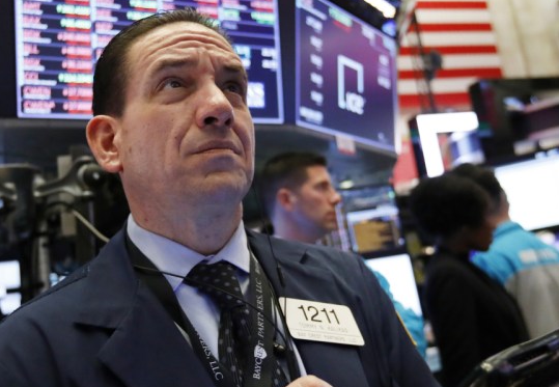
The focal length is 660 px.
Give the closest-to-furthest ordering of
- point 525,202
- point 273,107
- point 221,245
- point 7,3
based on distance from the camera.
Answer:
point 221,245 < point 7,3 < point 273,107 < point 525,202

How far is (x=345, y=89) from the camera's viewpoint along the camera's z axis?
11.0 feet

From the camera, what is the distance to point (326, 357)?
118 cm

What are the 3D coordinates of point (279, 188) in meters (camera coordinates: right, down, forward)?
(0.00, -0.02, 3.10)

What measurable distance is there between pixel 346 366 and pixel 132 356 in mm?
390

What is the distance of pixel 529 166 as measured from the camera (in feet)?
14.5

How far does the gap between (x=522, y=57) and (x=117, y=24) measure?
668 cm

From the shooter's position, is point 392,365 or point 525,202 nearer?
point 392,365

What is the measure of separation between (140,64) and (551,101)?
445 centimetres

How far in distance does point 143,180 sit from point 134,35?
1.15 ft

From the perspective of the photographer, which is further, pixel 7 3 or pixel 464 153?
pixel 464 153

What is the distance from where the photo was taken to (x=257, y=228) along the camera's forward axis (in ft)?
11.1

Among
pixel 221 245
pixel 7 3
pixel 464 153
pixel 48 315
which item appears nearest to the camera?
pixel 48 315

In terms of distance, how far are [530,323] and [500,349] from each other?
376mm

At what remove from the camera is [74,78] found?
2449 mm

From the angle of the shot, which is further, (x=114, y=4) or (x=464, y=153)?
(x=464, y=153)

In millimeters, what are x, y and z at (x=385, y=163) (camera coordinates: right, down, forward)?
(591, -167, 3761)

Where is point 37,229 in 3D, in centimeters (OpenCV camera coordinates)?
(-80, 12, 213)

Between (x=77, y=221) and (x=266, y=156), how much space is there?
4.67ft

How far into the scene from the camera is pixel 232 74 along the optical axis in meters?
1.42

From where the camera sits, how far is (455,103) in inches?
279

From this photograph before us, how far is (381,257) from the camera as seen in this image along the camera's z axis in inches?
148

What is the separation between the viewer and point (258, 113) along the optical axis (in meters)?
2.88
